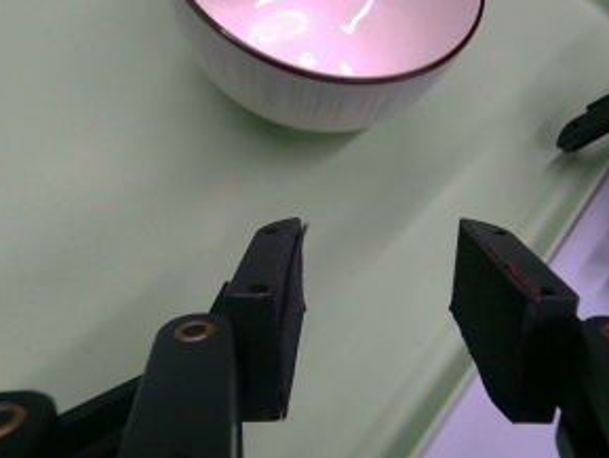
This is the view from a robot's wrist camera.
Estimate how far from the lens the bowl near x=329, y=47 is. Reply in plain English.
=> The bowl near x=329, y=47 sits about 0.218 meters away.
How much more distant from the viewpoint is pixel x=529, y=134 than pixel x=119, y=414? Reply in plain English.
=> Roughly 0.188 meters.
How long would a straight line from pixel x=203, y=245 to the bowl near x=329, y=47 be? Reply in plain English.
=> Best guess: 0.112 meters.
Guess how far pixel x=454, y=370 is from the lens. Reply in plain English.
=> The depth is 0.183 meters.
